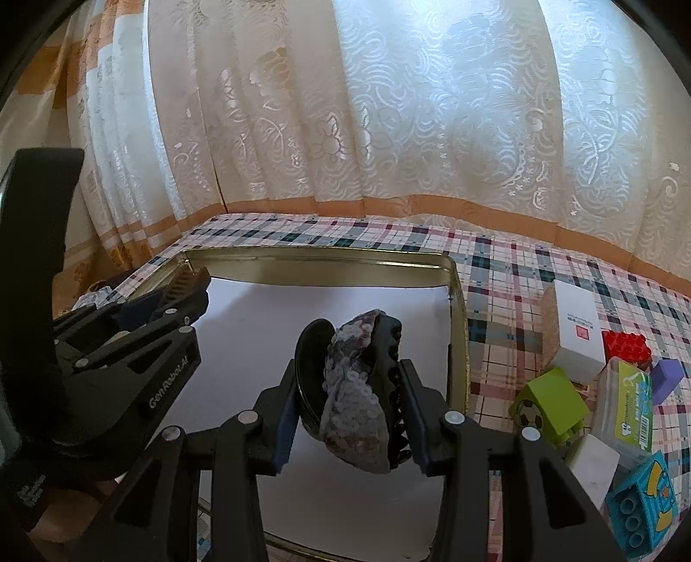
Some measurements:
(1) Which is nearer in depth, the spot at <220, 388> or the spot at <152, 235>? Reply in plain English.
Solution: The spot at <220, 388> is nearer the lens.
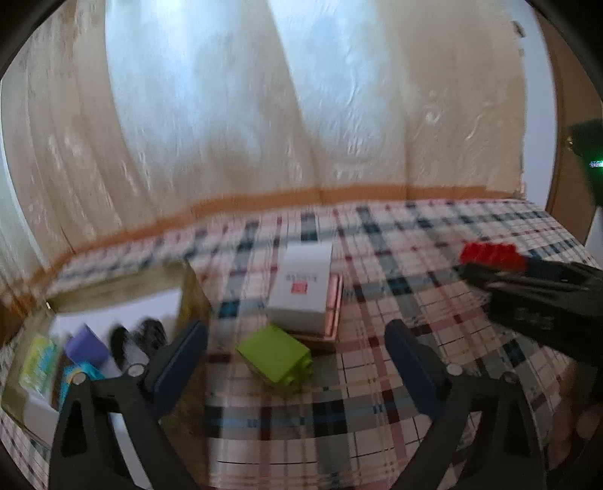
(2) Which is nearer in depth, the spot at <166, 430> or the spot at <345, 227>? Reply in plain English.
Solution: The spot at <166, 430> is nearer the lens.
